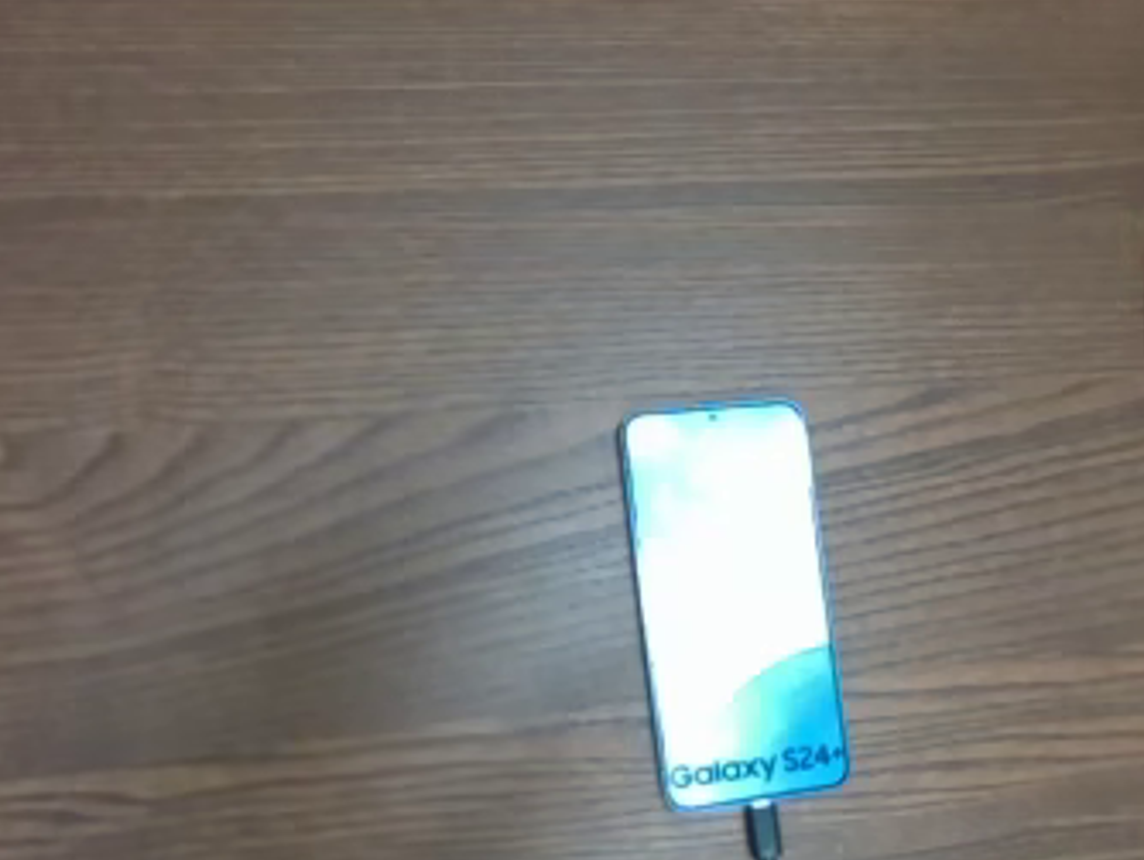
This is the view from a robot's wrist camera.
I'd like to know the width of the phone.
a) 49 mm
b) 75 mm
b) 75 mm
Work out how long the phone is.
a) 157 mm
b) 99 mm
a) 157 mm
